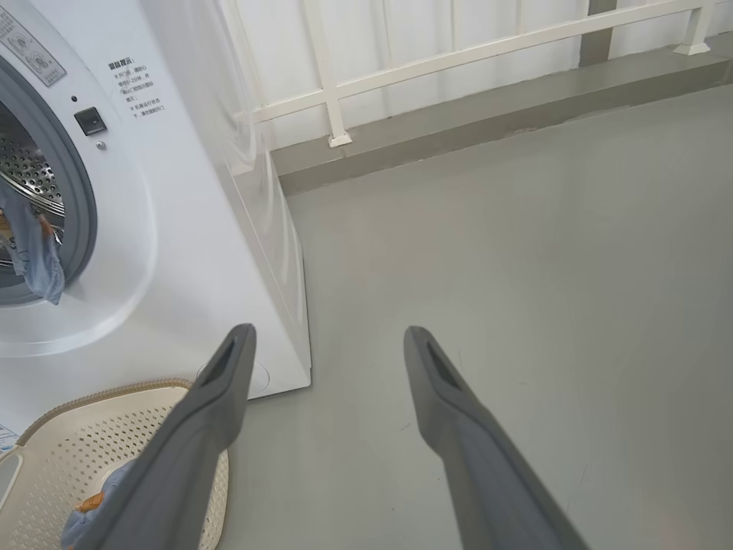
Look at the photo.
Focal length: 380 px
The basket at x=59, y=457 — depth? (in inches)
18.3 in
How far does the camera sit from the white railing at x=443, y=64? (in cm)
106.1 cm
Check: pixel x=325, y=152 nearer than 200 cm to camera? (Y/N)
Y
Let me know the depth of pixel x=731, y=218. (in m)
0.701 m
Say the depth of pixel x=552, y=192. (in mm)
864 mm
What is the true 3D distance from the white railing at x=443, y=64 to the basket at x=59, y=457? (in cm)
120.8 cm
